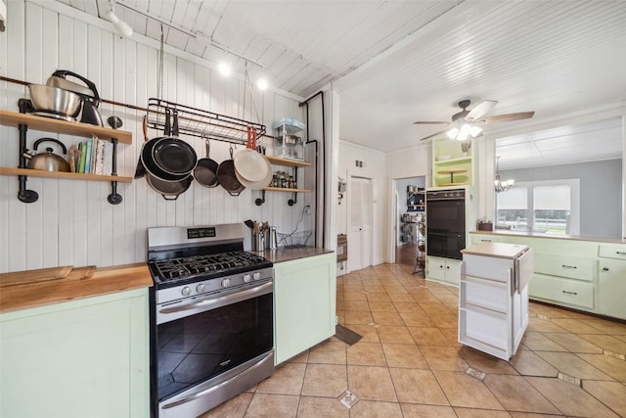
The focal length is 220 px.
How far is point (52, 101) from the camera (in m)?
1.32
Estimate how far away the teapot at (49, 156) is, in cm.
137.6
